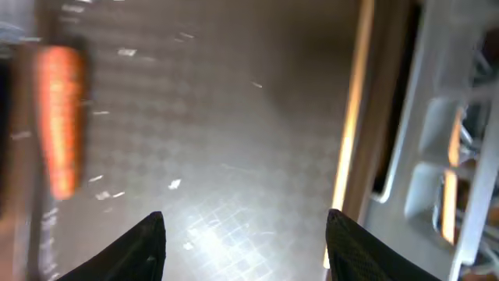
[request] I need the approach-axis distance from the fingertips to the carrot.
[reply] Roughly 14.0 centimeters
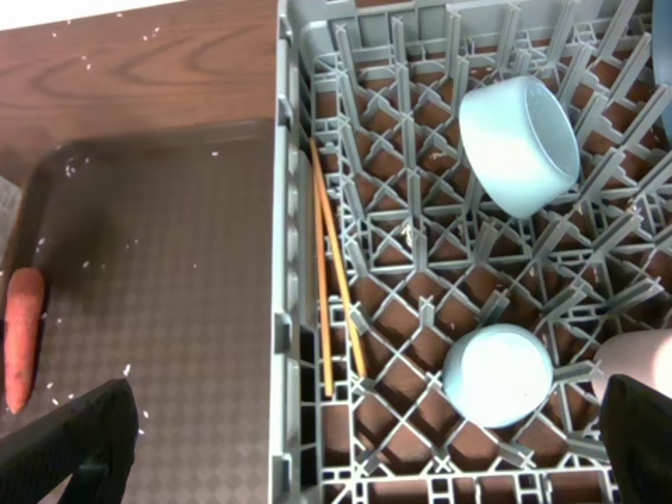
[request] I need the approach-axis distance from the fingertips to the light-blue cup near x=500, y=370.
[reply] Roughly 15.9 centimeters
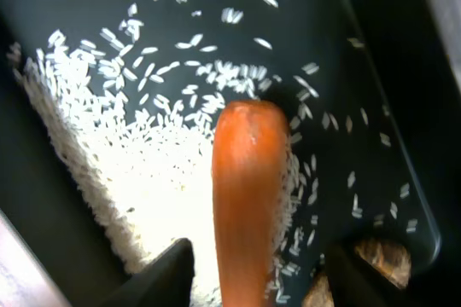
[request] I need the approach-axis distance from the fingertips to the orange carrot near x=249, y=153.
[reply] Roughly 1.4 centimeters
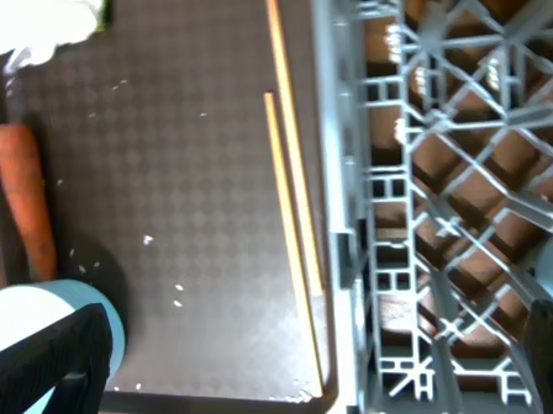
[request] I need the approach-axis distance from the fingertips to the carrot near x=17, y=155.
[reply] Roughly 23.2 centimeters
